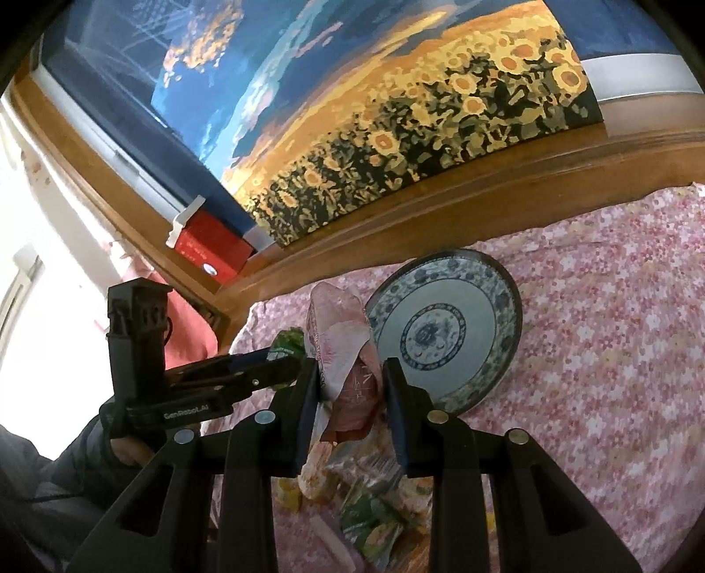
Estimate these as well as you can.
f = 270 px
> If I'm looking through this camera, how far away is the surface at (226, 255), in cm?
Roughly 62.4 cm from the viewpoint.
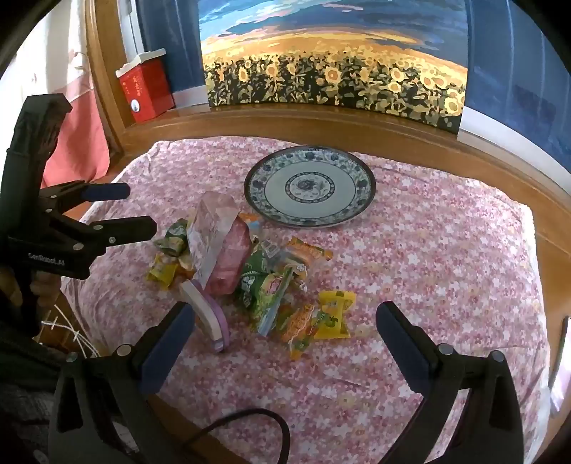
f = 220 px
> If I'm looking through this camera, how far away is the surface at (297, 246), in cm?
Roughly 20.5 cm from the viewpoint.
